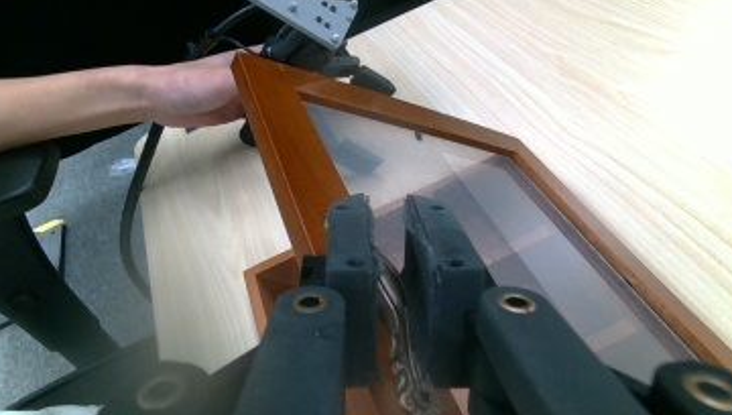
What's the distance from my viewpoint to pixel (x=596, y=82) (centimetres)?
39.7cm
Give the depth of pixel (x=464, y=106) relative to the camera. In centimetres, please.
41.6cm
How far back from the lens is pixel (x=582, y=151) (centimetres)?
35.5cm
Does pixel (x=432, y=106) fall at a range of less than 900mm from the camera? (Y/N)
Y
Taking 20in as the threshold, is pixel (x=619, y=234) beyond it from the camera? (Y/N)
N
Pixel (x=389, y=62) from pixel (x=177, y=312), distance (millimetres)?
328mm
